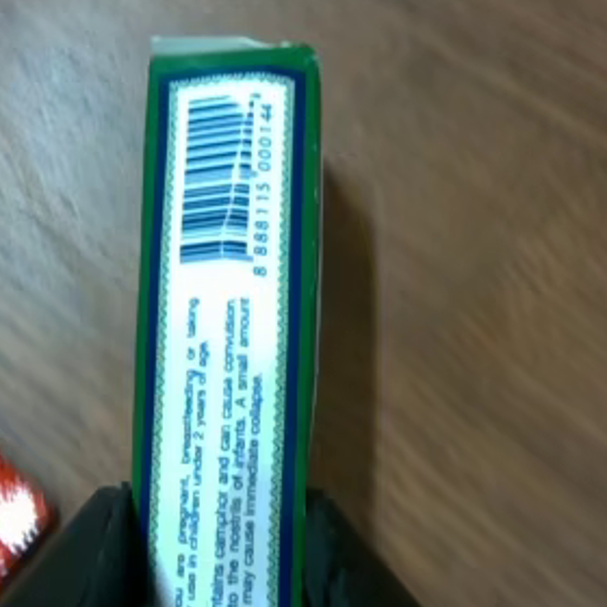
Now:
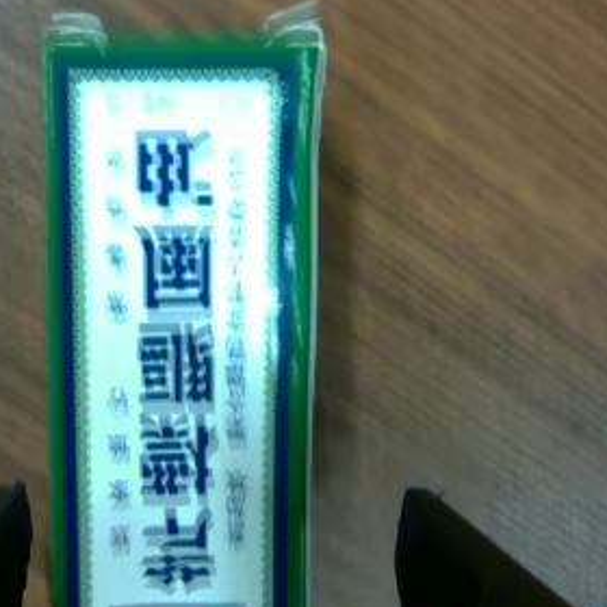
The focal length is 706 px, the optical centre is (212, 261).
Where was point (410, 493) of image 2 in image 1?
on the gripper
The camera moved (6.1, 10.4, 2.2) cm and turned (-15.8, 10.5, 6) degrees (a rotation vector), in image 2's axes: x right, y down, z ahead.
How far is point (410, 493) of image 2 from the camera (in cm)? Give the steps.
Match in image 1: it moves with the camera, so can't triangulate
Depth by eye ≈ 9.1 cm
